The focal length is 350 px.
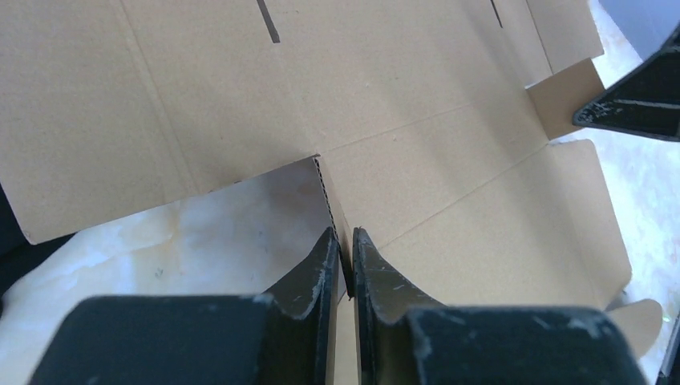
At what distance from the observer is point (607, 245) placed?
37.9 cm

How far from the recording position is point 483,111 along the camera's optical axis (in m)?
0.303

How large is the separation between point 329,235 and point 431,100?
175 millimetres

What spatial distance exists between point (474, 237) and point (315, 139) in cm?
15.4

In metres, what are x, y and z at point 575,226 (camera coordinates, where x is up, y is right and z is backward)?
(-0.035, 0.236, -0.353)

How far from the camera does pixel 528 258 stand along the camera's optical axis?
0.301 meters

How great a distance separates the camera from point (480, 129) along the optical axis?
0.969ft

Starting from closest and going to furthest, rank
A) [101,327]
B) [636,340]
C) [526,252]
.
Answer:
[101,327], [526,252], [636,340]

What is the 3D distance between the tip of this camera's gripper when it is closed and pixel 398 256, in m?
0.077

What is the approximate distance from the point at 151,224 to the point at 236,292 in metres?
0.068

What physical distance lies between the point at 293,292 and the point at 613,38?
1.761 feet

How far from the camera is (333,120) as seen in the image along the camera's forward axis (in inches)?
8.22

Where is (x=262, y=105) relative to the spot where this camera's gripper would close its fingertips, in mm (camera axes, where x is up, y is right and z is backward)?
(63, -42, -24)

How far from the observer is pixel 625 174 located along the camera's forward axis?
396mm

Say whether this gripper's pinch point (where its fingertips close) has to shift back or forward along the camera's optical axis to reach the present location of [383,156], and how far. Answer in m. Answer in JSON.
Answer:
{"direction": "forward", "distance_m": 0.079}

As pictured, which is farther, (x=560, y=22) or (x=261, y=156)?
(x=560, y=22)

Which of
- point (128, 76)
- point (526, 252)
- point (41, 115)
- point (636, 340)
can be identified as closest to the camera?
point (41, 115)

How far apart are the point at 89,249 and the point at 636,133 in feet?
1.288

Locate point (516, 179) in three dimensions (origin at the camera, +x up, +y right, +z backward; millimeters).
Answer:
(12, 154, -313)

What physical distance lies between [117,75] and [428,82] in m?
0.205

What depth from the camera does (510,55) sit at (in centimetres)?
34.1

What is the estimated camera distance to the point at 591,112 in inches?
11.47

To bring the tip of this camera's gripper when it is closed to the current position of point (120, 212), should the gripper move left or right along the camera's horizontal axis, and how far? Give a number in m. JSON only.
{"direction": "left", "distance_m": 0.090}

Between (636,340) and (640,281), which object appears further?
(640,281)

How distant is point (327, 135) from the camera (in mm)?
198

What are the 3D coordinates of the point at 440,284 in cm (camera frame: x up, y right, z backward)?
(-6.3, 6.5, -23.7)

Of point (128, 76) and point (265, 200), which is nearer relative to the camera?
point (128, 76)
